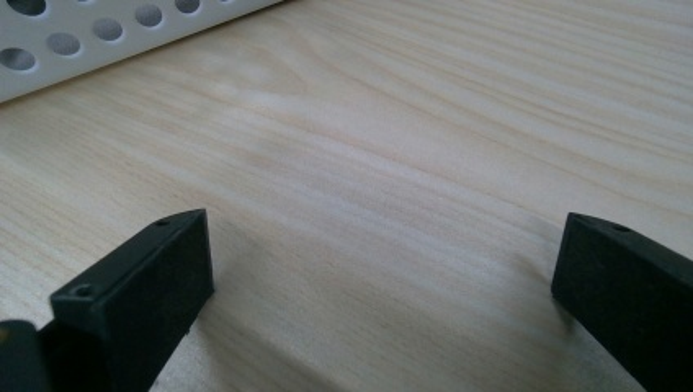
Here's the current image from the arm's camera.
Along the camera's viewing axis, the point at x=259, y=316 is 9.1 centimeters out.
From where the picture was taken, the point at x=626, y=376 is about 7.7 centimeters away.
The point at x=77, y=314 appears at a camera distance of 5.1 centimeters.
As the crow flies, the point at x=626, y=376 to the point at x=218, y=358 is 9.3 centimeters.
